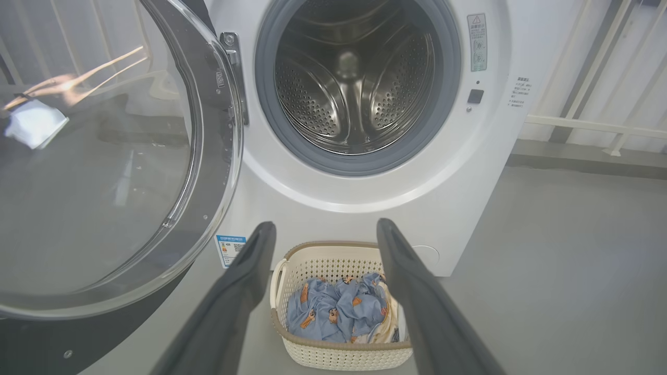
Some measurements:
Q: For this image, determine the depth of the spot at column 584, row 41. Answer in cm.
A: The camera is separated from the spot at column 584, row 41 by 108.3 centimetres.
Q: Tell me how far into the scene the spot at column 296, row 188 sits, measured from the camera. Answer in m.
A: Seen from the camera, the spot at column 296, row 188 lies at a depth of 0.509 metres.
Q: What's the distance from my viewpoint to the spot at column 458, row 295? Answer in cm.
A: Along the camera's viewing axis, the spot at column 458, row 295 is 60.3 centimetres out.
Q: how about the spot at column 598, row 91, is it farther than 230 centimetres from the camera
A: No.
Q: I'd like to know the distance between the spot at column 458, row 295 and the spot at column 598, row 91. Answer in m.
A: A straight line from the spot at column 458, row 295 to the spot at column 598, row 91 would be 1.333 metres long.
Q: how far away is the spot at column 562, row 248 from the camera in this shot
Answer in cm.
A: The z-distance from the camera to the spot at column 562, row 248 is 76.5 centimetres.
